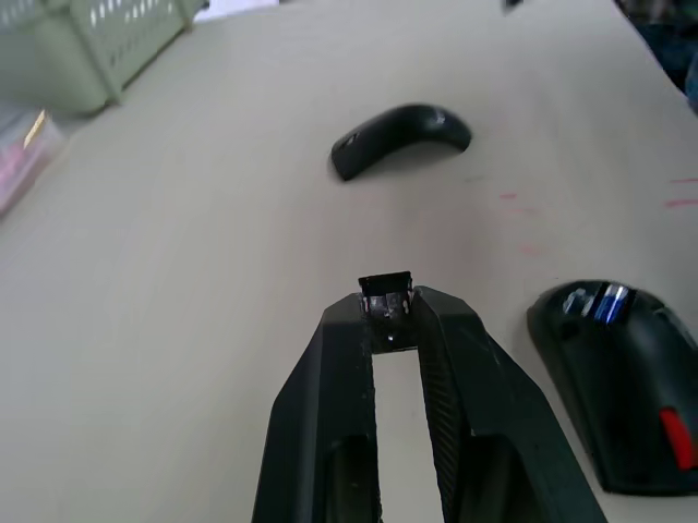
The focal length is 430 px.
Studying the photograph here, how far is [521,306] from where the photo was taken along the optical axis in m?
0.24

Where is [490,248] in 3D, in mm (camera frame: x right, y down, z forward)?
(88, -10, 265)

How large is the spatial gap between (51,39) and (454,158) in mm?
470

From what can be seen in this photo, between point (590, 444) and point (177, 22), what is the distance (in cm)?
77.4

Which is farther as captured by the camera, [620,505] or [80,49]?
[80,49]

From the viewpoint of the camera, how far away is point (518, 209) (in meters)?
0.28

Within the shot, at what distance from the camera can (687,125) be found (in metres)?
0.29

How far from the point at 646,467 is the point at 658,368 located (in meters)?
0.04

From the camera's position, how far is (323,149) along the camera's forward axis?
0.37m

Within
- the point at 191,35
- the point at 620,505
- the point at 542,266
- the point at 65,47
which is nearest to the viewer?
the point at 620,505

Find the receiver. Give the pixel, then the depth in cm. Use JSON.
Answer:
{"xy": [387, 300], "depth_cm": 10.1}

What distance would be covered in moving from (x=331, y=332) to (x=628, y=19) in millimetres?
495

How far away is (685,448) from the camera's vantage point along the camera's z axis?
0.528 ft

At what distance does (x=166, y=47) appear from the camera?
0.66 metres

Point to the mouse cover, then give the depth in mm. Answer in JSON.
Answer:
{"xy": [401, 136], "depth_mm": 324}

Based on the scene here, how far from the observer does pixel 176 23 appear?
66.8 centimetres

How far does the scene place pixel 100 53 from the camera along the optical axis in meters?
0.52

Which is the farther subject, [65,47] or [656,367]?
[65,47]

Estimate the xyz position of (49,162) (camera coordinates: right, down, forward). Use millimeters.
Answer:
(-340, -116, 480)
